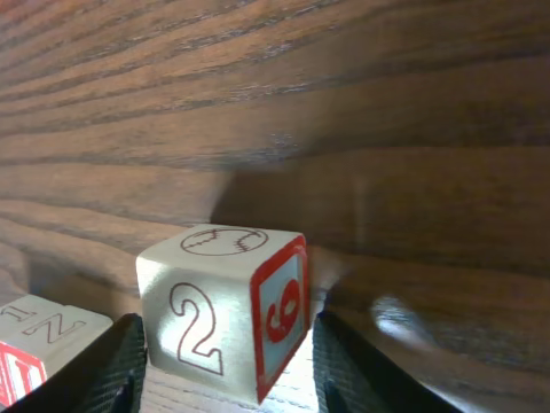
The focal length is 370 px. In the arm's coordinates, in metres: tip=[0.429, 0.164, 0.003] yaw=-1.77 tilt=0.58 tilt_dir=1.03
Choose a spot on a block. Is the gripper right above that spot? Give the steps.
Block: at (222, 275)
Where the gripper would land: (224, 341)
Offset right in the picture ≈ 0.008 m
Offset up in the picture ≈ 0.025 m
Picture right, in the arm's axes = (cos(yaw), sin(yaw)) = (cos(-1.77), sin(-1.77)) = (-0.198, -0.980)
Picture up, in the arm's axes = (-sin(yaw), cos(yaw)) = (0.980, -0.198)
Move = offset right × picture right + offset up × picture up = 0.008 × (-0.198, -0.980) + 0.025 × (0.980, -0.198) = (0.023, -0.013) m
Target = tip + move = (0.429, 0.164) + (0.023, -0.013) = (0.452, 0.151) m
Length of the move = √(0.023² + (-0.013)²) = 0.026 m
Lined up (within 0.02 m)? 0.026 ≥ 0.02, so no
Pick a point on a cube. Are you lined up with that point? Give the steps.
Cube: at (31, 334)
Where the gripper would land: (224, 341)
Offset right in the picture ≈ -0.080 m
Offset up in the picture ≈ -0.022 m
Picture right, in the arm's axes = (cos(yaw), sin(yaw)) = (cos(-1.77), sin(-1.77)) = (-0.198, -0.980)
Picture up, in the arm's axes = (-sin(yaw), cos(yaw)) = (0.980, -0.198)
Move = offset right × picture right + offset up × picture up = -0.080 × (-0.198, -0.980) + (-0.022) × (0.980, -0.198) = (-0.006, 0.083) m
Target = tip + move = (0.429, 0.164) + (-0.006, 0.083) = (0.423, 0.247) m
Length of the move = √((-0.006)² + 0.083²) = 0.083 m
Lined up (within 0.02 m)? 0.083 ≥ 0.02, so no
